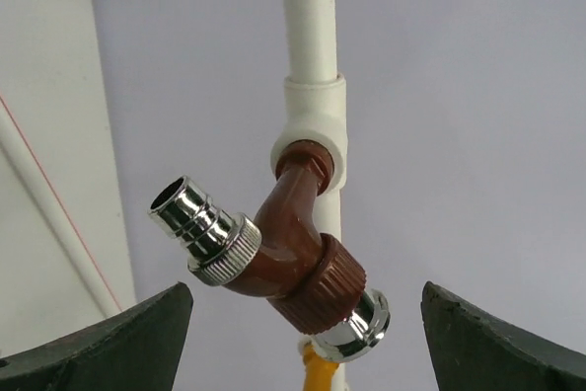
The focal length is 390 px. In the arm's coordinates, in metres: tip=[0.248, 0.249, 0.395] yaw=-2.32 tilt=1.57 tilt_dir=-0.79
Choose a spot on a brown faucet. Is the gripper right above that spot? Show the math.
Brown faucet: at (291, 262)
Going straight down, the gripper lands at: (306, 292)
Offset right in the picture ≈ -0.024 m
Offset up in the picture ≈ -0.002 m
Picture right, in the arm's axes = (cos(yaw), sin(yaw)) = (cos(-2.32), sin(-2.32)) = (-0.681, -0.732)
Picture up, in the arm's axes = (-sin(yaw), cos(yaw)) = (0.732, -0.681)
Move = offset right · picture right + offset up · picture up = -0.024 · (-0.681, -0.732) + (-0.002) · (0.732, -0.681) = (0.015, 0.019) m
New position = tip + move = (0.248, 0.249) + (0.015, 0.019) = (0.263, 0.268) m
Distance to move = √(0.015² + 0.019²) = 0.024 m
Lined up (within 0.02 m)? 0.024 ≥ 0.02, so no
